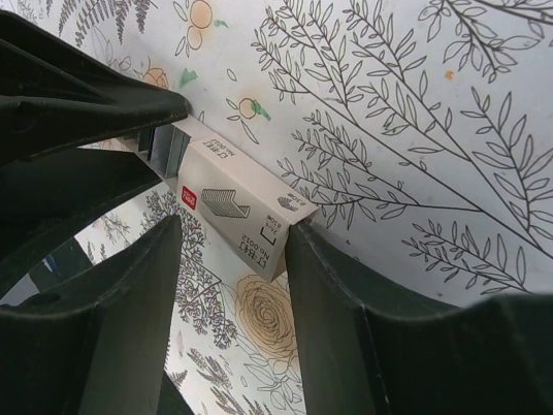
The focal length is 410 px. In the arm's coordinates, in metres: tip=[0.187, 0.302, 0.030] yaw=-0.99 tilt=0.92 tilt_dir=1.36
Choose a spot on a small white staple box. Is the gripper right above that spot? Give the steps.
Small white staple box: pixel (249, 205)
Where the gripper would land: (235, 222)
Gap right in the picture ≈ 0.007 m
Gap up in the picture ≈ 0.009 m
Picture right, in the arm's axes = (cos(yaw), sin(yaw)) = (cos(-0.99), sin(-0.99)) = (0.549, -0.836)
Picture up, in the arm's axes = (-sin(yaw), cos(yaw)) = (0.836, 0.549)
Move = gap right × picture right + gap up × picture up = 0.007 × (0.549, -0.836) + 0.009 × (0.836, 0.549) = (0.011, -0.001) m
Target = tip + move = (0.187, 0.302) + (0.011, -0.001) = (0.198, 0.301) m
Length of the move = √(0.011² + (-0.001)²) = 0.011 m
Lined up (within 0.02 m)? 0.011 < 0.02, so yes
